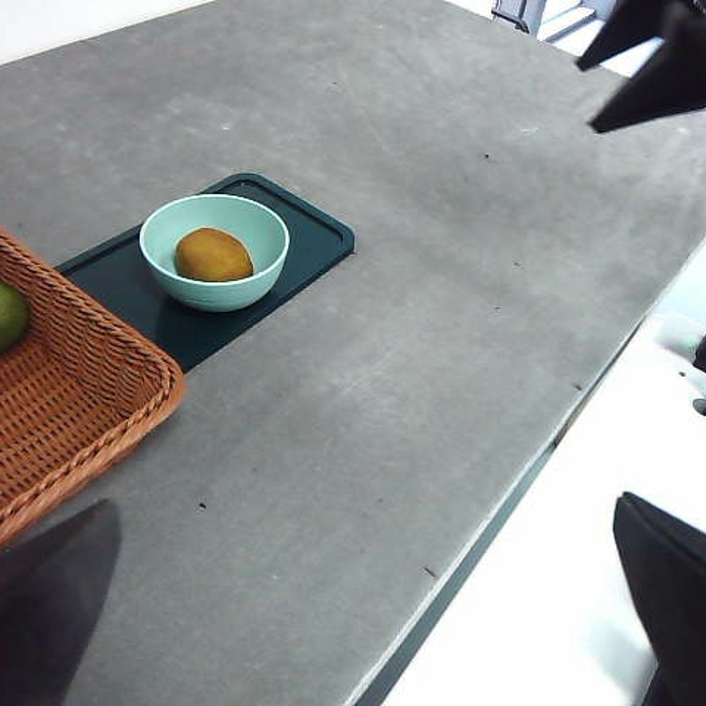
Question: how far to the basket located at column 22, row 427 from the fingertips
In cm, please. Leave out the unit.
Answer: 42.1

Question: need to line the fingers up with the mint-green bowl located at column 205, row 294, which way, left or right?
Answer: left

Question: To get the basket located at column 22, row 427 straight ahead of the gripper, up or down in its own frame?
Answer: down

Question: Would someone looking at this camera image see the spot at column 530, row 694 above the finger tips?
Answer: no

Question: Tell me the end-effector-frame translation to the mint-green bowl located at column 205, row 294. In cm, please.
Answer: left: 13.4, down: 7.2, forward: 41.5

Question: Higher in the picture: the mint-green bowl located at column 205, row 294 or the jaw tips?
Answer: the mint-green bowl located at column 205, row 294

